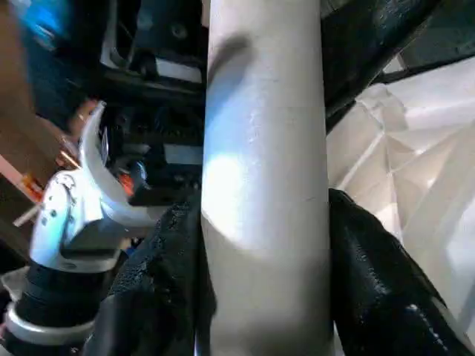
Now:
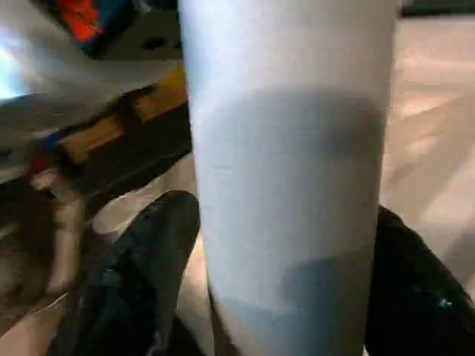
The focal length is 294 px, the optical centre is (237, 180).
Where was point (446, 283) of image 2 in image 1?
on the gripper
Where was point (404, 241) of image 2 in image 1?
on the gripper
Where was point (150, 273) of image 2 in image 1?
on the gripper
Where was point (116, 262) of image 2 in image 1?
on the gripper
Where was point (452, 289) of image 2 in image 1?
on the gripper
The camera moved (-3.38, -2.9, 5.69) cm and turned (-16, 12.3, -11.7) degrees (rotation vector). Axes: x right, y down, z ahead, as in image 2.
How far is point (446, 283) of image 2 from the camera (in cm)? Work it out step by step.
Same point in image 1: it moves with the camera, so can't triangulate
Depth ≈ 6.3 cm
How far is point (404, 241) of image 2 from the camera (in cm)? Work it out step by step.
Same point in image 1: it moves with the camera, so can't triangulate
Depth ≈ 7.4 cm
